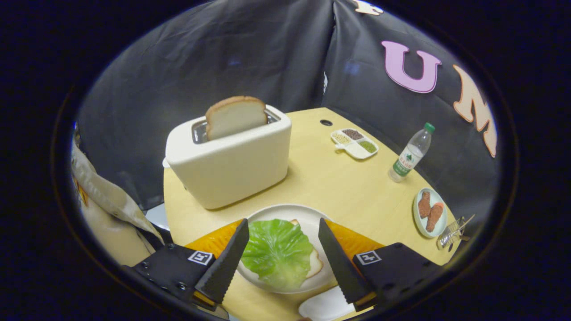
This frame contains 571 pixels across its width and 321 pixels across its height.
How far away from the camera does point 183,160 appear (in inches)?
6.11

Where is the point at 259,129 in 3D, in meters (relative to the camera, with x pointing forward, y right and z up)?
(0.208, -0.044, 0.061)

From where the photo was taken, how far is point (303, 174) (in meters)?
0.380

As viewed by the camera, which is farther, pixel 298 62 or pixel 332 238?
pixel 298 62

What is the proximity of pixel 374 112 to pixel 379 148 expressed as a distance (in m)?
0.246

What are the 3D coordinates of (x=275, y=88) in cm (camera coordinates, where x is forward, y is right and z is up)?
(69.3, -8.1, 49.1)

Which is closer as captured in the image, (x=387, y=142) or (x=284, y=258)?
(x=284, y=258)

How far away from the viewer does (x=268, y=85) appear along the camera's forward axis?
0.669 meters

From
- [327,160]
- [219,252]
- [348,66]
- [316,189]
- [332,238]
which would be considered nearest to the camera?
[219,252]

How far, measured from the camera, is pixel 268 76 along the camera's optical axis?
62.8 cm

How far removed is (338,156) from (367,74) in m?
0.526

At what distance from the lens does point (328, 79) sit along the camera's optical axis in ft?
2.201

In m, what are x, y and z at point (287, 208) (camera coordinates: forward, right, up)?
(0.264, -0.004, -0.092)

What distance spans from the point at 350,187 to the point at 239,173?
277 mm

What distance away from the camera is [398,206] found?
31.0 cm

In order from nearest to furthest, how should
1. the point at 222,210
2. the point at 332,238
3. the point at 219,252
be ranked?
the point at 219,252 → the point at 332,238 → the point at 222,210

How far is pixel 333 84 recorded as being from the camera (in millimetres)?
668

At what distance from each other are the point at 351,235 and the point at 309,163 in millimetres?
317

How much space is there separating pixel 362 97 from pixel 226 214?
0.781 m

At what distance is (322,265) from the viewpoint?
0.197 m

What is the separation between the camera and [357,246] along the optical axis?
83 mm

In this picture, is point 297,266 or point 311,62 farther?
point 311,62

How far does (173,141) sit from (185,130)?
3.5cm
